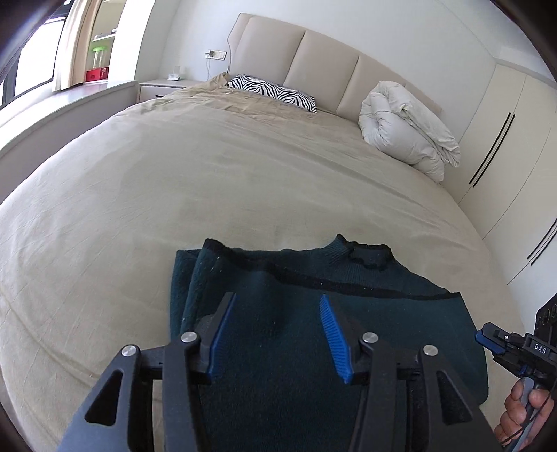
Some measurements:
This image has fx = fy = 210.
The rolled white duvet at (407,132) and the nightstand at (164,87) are 1721 mm apart.
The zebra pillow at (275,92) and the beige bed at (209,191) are 1263 mm apart.
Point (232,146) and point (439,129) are 1259 mm apart.
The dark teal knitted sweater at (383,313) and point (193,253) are 234 mm apart.
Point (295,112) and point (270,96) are 293 mm apart.
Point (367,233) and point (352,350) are 329 mm apart.
